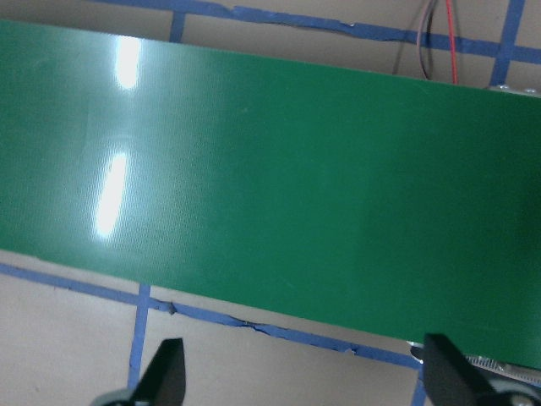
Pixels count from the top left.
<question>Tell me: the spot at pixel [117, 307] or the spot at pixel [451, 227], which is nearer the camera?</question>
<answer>I'd say the spot at pixel [451, 227].</answer>
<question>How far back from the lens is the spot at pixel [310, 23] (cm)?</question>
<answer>It's roughly 29.4 cm from the lens.</answer>
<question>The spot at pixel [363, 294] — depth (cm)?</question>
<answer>Approximately 24.0 cm.</answer>
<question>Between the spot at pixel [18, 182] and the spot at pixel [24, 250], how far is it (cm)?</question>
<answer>Around 4.7 cm.</answer>
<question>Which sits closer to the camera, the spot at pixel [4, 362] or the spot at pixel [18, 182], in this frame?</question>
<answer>The spot at pixel [18, 182] is in front.</answer>
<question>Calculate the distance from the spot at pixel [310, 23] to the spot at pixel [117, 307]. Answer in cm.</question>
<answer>Close to 28.7 cm.</answer>
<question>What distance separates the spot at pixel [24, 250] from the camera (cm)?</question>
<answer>Maybe 26.8 cm.</answer>
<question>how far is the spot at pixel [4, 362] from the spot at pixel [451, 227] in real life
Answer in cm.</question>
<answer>Just about 41.4 cm.</answer>
